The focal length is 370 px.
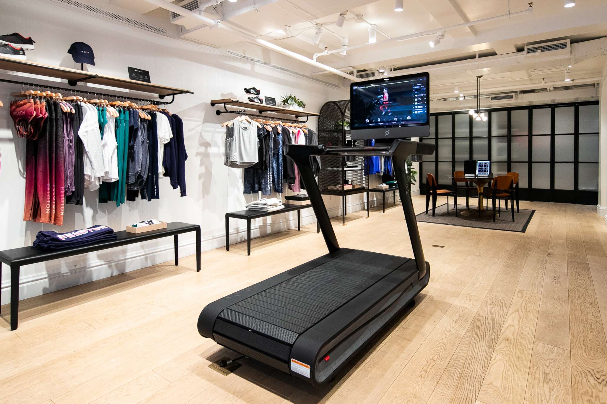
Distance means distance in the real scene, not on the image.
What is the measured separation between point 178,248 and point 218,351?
2.40m

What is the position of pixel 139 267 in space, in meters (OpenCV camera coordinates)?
(-1.89, 0.75, 4.34)

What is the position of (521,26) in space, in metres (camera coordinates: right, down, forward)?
(3.07, -2.48, 5.01)

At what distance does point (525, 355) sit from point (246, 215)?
11.0 feet

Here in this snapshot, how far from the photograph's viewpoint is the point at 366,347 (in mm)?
2447

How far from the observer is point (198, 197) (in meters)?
4.97

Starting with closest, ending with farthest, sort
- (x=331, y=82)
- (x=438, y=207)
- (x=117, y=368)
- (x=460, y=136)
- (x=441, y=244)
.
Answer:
(x=117, y=368), (x=441, y=244), (x=331, y=82), (x=438, y=207), (x=460, y=136)

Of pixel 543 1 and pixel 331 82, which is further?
pixel 331 82

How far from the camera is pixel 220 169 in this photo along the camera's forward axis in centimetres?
521

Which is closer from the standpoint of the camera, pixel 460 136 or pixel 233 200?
pixel 233 200

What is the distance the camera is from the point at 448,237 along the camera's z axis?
5.67m

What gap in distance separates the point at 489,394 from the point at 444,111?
11.0m

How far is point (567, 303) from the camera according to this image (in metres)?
3.09

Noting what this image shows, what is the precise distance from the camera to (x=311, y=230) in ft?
20.9

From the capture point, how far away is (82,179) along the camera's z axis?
3465 millimetres

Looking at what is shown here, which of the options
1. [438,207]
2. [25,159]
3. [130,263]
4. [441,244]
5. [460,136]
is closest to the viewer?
[25,159]

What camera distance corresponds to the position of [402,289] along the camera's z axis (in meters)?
2.82

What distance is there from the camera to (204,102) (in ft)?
16.3

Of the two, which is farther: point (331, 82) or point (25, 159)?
point (331, 82)

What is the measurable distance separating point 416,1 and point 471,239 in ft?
11.4

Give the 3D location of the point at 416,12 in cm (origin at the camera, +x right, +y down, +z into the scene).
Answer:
(151, -254, 476)

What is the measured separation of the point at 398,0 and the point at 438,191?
4.80m

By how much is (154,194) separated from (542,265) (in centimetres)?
444
